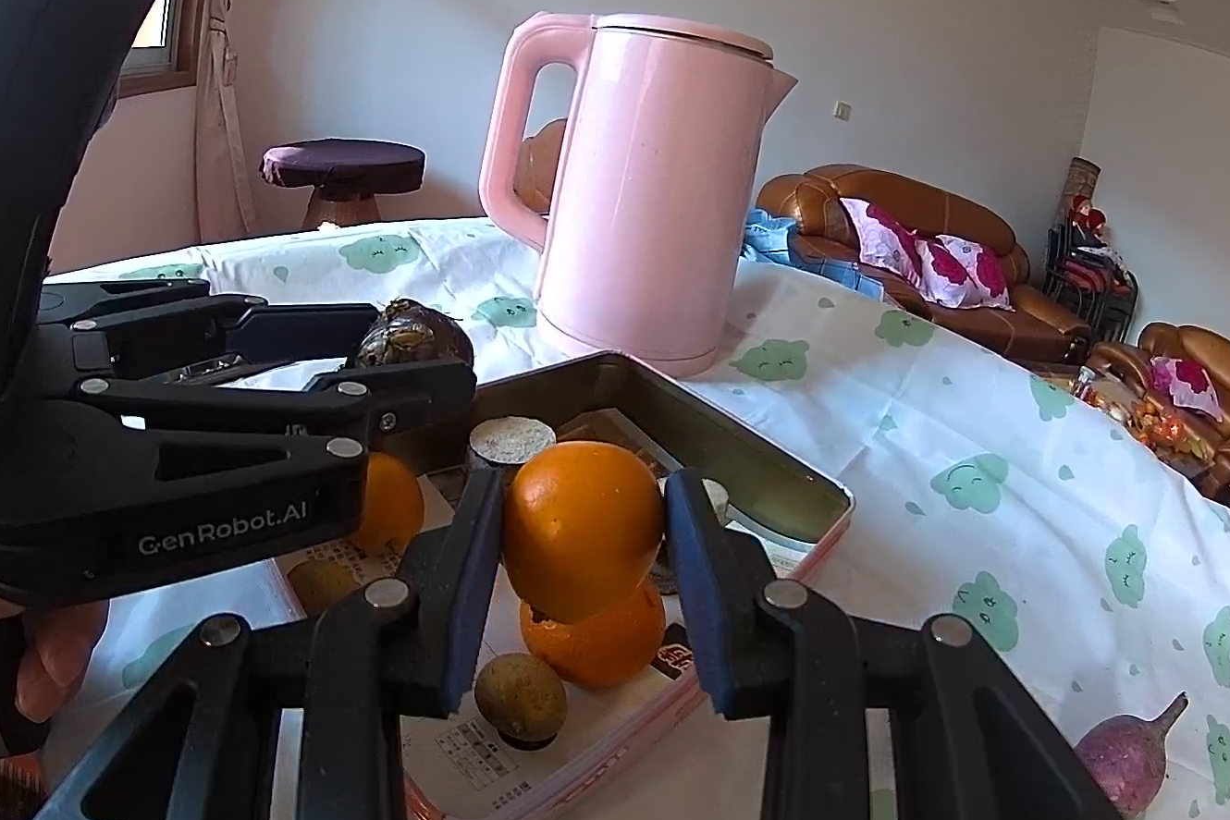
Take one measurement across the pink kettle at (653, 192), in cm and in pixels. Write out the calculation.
Actual span ~ 18.3 cm
Edges: (485, 150), (746, 216)
Span in pixels = sqrt((746 - 485)**2 + (216 - 150)**2) = 269 px
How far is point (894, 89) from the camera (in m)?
2.528
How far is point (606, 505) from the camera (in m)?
0.109
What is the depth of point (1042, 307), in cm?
247.3
